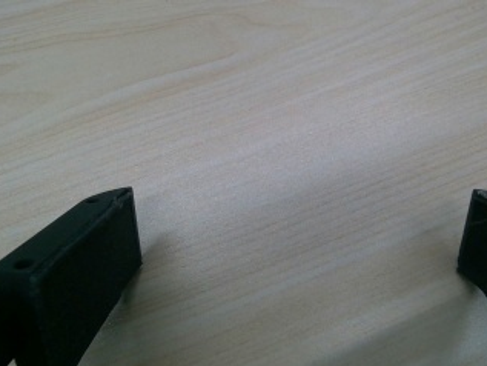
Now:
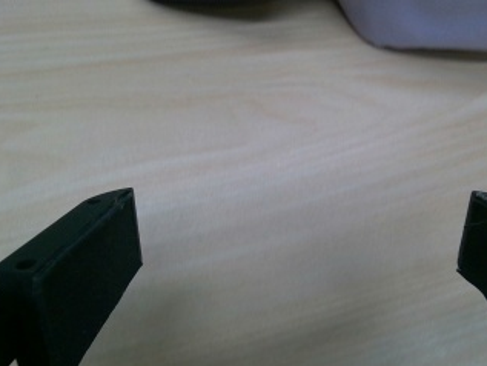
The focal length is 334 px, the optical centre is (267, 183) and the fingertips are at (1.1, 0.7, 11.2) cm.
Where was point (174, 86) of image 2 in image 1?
[153, 12]
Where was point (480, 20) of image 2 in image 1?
out of view
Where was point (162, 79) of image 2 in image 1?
[139, 7]
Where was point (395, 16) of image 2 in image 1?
out of view
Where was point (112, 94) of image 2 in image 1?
[91, 28]
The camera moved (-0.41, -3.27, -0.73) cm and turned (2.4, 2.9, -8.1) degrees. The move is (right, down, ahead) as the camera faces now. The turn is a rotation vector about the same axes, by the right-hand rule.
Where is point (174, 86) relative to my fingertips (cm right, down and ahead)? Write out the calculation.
Same point in image 1: (153, 12)
Lens distortion: small
Without the rotation = (153, 12) rotated by (-2.4, -2.9, 8.1) degrees = (161, 11)
Disparity in y = 11 - 86 = -75 px
Pixels from centre = 11 - 183 = -172 px
Depth = (focal length * move down - pixels from centre * move ahead) / disparity = (334 * (-3.27) - (-172) * (-0.73)) / (-75) = (-1092.18 - 125.56) / (-75) = -1217.74 / (-75) = 16.2 cm
Right of the camera = (x - centre x) * depth / focal length = (174 - 267) * 16.2 / 334 = -4.5 cm
Down from the camera = (y - centre y) * depth / focal length = (86 - 183) * 16.2 / 334 = -4.7 cm
From the fingertips = (right, down, depth) - fingertips = (-4.5, -4.7, 16.2) - (1.1, 0.7, 11.2) = (-5.6, -5.4, 5.0) cm
Between the fingers? no
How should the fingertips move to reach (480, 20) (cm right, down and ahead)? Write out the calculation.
Same point in image 1: out of view, so can't triangulate
Depth by eye ~ 17.7 cm
Right of the camera ~ 11.4 cm
Down from the camera ~ -8.8 cm
From the fingertips = (right, down, depth) - fingertips = (11.4, -8.8, 17.7) - (1.1, 0.7, 11.2) = (10.3, -9.5, 6.5) cm
Between the fingers? no
